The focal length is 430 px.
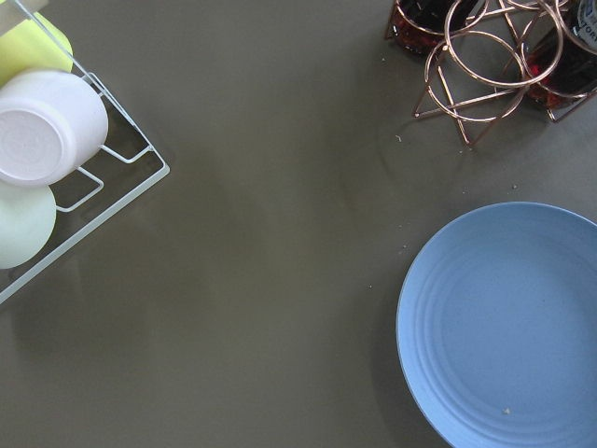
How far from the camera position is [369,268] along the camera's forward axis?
0.401 meters

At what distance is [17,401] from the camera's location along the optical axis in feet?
1.261

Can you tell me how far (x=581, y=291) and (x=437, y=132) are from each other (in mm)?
195

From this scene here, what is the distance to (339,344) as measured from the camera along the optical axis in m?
0.388

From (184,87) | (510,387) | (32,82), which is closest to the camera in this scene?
(32,82)

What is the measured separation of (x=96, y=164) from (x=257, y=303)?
0.209 metres

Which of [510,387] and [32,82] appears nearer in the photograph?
[32,82]

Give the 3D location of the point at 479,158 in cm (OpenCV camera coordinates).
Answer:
(17.6, -6.6, 42.0)

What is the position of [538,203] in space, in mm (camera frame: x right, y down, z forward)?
(228, -22, 411)

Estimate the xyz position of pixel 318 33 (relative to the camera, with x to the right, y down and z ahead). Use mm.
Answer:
(21, -200, 449)

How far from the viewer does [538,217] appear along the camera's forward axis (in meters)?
0.384

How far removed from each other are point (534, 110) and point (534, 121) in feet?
0.040

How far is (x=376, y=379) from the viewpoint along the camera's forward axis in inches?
15.05

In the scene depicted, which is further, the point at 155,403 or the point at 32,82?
the point at 155,403

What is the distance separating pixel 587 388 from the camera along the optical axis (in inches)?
14.55

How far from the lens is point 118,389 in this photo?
1.261 feet

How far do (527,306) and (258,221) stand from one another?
256mm

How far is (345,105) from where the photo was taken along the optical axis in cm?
43.3

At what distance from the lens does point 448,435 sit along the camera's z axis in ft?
1.159

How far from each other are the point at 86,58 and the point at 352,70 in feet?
0.907

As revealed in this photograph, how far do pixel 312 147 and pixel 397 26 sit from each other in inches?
5.56

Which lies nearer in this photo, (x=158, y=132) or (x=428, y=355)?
(x=428, y=355)

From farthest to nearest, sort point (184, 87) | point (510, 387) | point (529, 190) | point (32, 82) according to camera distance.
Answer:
point (184, 87), point (529, 190), point (510, 387), point (32, 82)
